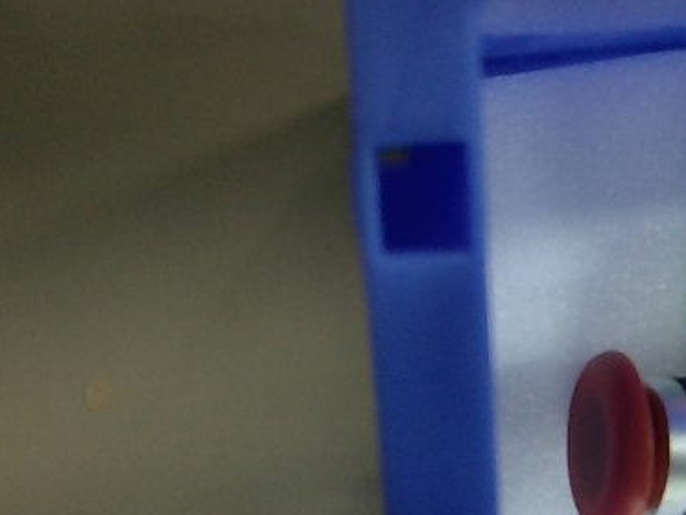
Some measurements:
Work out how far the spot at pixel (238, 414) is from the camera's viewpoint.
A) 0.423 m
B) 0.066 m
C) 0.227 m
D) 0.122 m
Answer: C
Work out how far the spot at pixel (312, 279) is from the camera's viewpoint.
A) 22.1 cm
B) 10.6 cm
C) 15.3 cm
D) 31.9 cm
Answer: A
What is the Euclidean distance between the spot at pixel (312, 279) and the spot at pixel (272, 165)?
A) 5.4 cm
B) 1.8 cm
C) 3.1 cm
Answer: C
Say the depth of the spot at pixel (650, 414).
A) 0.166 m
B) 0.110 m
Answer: A
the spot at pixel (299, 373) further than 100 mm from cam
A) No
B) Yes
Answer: B
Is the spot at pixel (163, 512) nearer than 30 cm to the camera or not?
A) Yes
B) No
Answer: A
